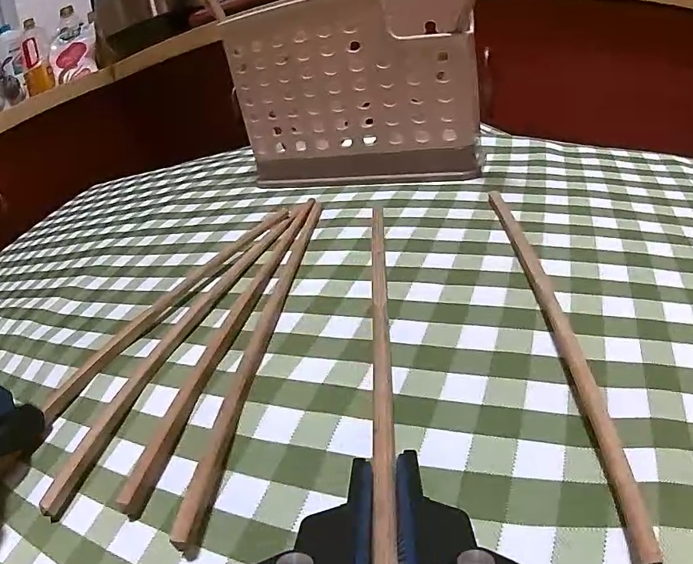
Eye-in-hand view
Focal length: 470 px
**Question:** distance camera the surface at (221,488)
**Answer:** about 13.8 cm

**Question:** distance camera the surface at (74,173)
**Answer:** about 83.3 cm

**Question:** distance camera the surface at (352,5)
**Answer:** about 27.6 cm

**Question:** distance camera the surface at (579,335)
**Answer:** about 16.6 cm

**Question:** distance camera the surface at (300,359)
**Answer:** about 18.6 cm

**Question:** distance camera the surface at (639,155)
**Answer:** about 33.5 cm

